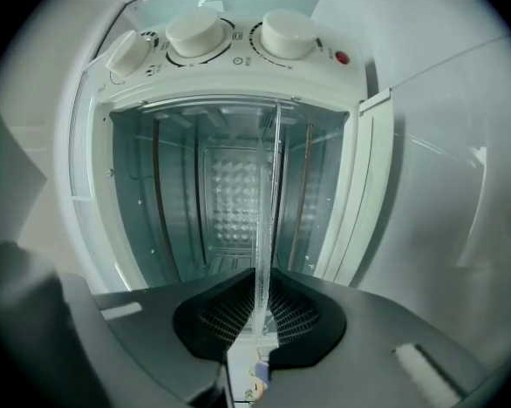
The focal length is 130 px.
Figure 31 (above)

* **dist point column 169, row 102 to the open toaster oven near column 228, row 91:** 1.9 inches
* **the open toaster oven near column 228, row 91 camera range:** 2.9 inches
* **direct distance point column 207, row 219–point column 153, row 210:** 8.2 inches
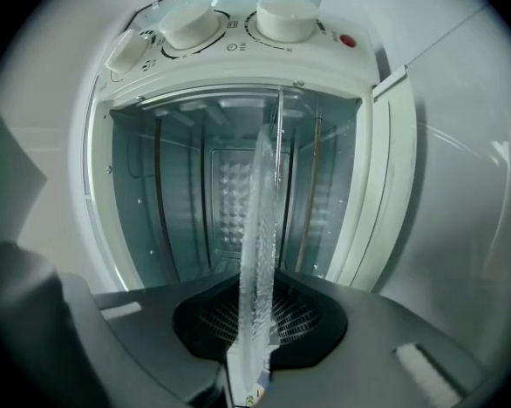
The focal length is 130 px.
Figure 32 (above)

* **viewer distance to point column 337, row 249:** 3.8 inches
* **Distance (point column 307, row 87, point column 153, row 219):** 8.1 inches
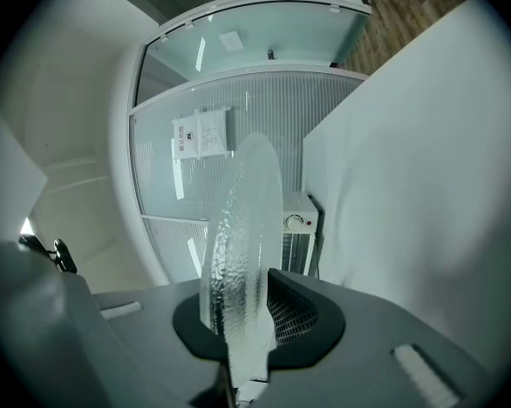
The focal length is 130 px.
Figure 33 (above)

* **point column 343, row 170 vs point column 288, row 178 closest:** point column 343, row 170
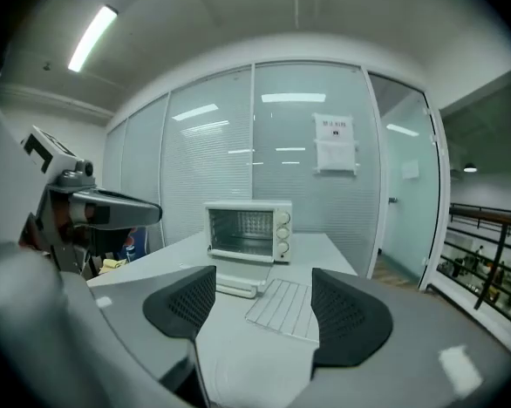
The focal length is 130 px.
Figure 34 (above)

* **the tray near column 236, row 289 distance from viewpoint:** 14.5 inches
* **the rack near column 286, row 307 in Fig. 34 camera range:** 12.1 inches
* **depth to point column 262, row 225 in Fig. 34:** 31.8 inches
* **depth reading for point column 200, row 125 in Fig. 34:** 45.2 inches
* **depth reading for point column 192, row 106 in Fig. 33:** 31.4 inches
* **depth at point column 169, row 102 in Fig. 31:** 3.1 inches
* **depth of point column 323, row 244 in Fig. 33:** 14.0 inches
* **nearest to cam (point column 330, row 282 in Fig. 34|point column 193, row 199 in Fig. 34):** point column 330, row 282 in Fig. 34
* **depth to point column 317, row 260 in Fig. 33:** 15.8 inches
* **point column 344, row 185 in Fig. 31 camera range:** 3.7 inches
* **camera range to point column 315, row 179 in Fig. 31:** 6.5 inches
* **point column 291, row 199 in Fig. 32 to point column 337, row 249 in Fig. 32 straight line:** 6.8 inches
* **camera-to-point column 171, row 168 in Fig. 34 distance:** 50.2 inches
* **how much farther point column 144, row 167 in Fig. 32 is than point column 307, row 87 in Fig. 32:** 2.3 inches
